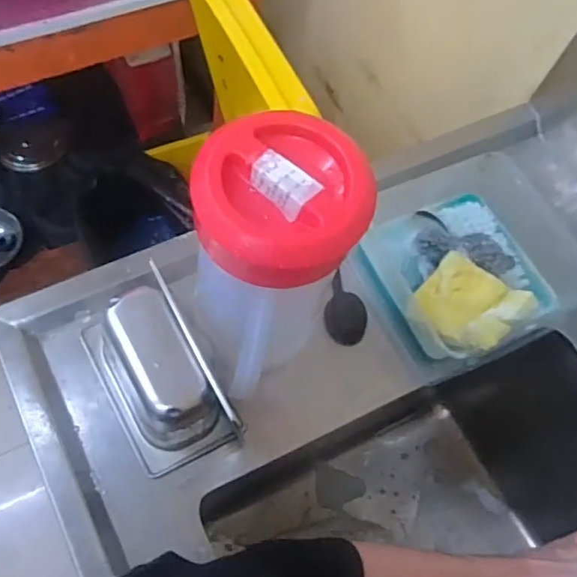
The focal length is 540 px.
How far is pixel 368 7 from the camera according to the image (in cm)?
102.3

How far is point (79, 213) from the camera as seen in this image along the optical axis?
0.99 m

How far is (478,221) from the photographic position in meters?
0.67

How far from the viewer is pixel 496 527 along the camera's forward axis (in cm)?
83.8

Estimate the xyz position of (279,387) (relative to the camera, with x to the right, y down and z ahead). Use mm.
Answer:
(-13, 109, 577)

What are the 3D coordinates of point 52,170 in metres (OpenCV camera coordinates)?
(-0.687, -0.332, 1.511)

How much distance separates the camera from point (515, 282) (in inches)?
25.39

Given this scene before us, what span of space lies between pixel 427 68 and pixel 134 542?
2.710ft

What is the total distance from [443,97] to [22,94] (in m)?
1.14

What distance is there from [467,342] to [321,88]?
2.782 ft

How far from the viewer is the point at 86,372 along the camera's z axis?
0.54 metres

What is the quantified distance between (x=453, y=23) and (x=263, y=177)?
62.3 centimetres

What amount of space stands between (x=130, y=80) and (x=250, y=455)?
1204 millimetres

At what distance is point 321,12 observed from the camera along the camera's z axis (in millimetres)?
1146

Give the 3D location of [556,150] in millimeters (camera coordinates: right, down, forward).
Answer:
(332, -168, 780)

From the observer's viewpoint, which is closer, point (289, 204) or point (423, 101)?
point (289, 204)

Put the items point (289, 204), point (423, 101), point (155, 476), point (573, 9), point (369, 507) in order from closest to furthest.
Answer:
point (289, 204)
point (155, 476)
point (573, 9)
point (369, 507)
point (423, 101)

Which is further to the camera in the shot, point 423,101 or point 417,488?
point 423,101

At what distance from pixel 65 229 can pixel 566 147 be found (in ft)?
3.58

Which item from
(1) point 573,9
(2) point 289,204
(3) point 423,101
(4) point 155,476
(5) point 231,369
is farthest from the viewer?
(3) point 423,101

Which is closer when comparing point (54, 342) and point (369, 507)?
point (54, 342)

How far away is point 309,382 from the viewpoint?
587 mm

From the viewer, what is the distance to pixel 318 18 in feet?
3.80
